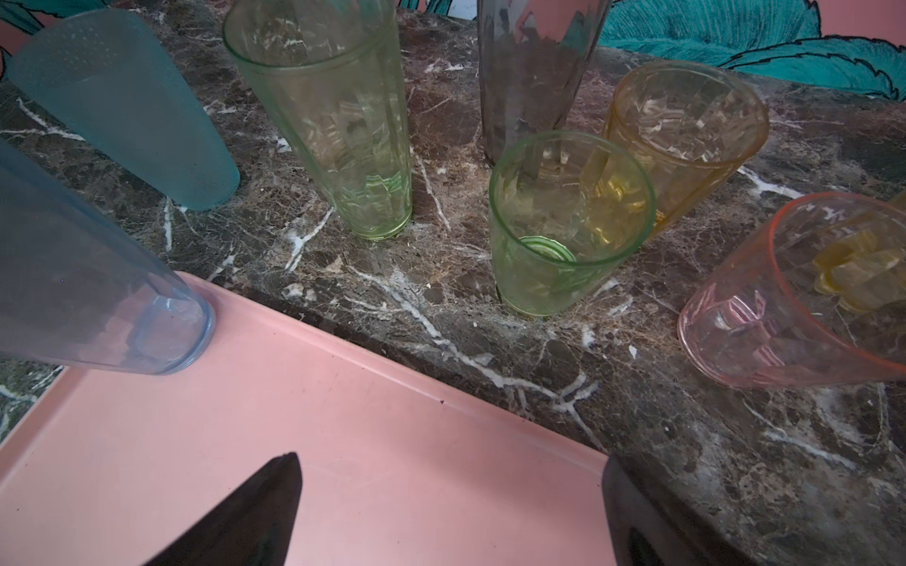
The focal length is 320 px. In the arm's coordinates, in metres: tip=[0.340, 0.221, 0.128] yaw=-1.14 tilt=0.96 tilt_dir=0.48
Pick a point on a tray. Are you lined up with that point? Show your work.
Tray: pixel (439, 480)
Spot straight below the gripper: (456, 474)
Error right in the picture ≈ -0.012 m
Error up in the picture ≈ -0.004 m
Picture right, in the arm's axes = (cos(yaw), sin(yaw)) = (cos(-1.14), sin(-1.14)) = (0.418, -0.909)
Picture up, in the arm's axes = (-sin(yaw), cos(yaw)) = (0.909, 0.418)
Move = error right * picture right + error up * picture up = -0.012 * (0.418, -0.909) + (-0.004) * (0.909, 0.418) = (-0.009, 0.009) m
Goal = tip + move = (0.340, 0.221) + (-0.009, 0.009) = (0.331, 0.230) m
Distance to move = sqrt((-0.009)^2 + 0.009^2) = 0.013 m
Lined up (within 0.02 m)? 0.013 < 0.02, so yes
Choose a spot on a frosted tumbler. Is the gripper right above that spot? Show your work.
Frosted tumbler: pixel (127, 89)
Spot straight below the gripper: (456, 474)
Error right in the picture ≈ -0.198 m
Error up in the picture ≈ 0.198 m
Picture right, in the arm's axes = (cos(yaw), sin(yaw)) = (cos(-1.14), sin(-1.14)) = (0.418, -0.909)
Picture up, in the arm's axes = (-sin(yaw), cos(yaw)) = (0.909, 0.418)
Move = error right * picture right + error up * picture up = -0.198 * (0.418, -0.909) + 0.198 * (0.909, 0.418) = (0.097, 0.263) m
Goal = tip + move = (0.340, 0.221) + (0.097, 0.263) = (0.437, 0.484) m
Distance to move = sqrt(0.097^2 + 0.263^2) = 0.280 m
Lined up (within 0.02 m)? 0.280 >= 0.02, so no
